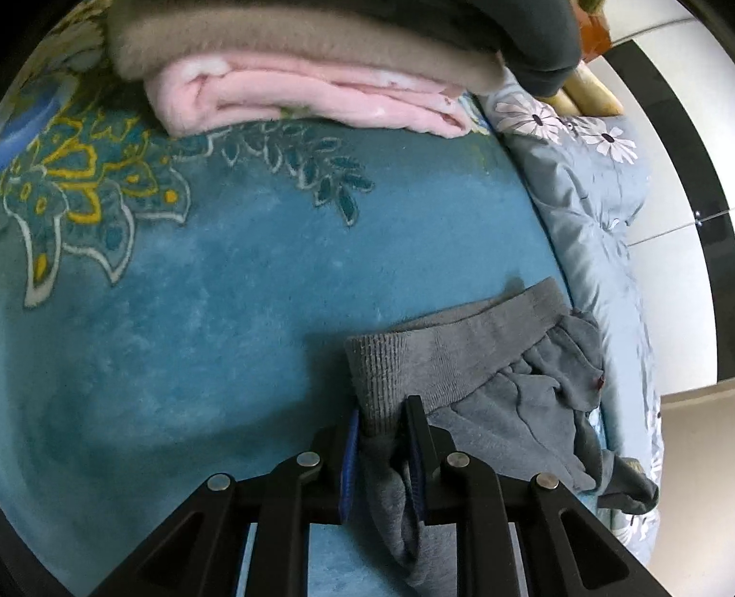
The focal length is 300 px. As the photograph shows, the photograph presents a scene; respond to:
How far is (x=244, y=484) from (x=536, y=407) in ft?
0.698

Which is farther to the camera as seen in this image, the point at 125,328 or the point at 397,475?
the point at 397,475

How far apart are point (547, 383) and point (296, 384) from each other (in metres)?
0.199

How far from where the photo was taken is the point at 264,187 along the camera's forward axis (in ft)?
0.448

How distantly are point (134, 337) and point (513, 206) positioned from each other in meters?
0.385

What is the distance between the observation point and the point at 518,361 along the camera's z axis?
0.671 ft

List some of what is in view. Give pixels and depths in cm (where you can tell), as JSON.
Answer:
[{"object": "pale blue daisy-print quilt", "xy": [588, 189]}, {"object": "grey fleece trousers", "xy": [493, 380], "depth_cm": 18.4}, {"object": "teal floral plush blanket", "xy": [205, 300], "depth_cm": 10.6}]

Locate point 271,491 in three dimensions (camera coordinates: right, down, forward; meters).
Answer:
(-0.024, 0.047, 0.059)

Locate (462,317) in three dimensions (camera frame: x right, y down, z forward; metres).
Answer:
(0.063, 0.012, 0.190)

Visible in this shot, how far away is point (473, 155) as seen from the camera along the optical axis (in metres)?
0.303

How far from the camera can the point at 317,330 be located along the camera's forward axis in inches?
5.16

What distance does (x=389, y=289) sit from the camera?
0.163 m

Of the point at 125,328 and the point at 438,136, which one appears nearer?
the point at 125,328

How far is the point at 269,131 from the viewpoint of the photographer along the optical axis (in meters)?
0.149

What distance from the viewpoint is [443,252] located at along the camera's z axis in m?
0.204

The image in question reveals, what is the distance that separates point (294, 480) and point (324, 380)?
0.063 m

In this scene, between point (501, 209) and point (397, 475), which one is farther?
point (501, 209)

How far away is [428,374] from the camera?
0.498 feet
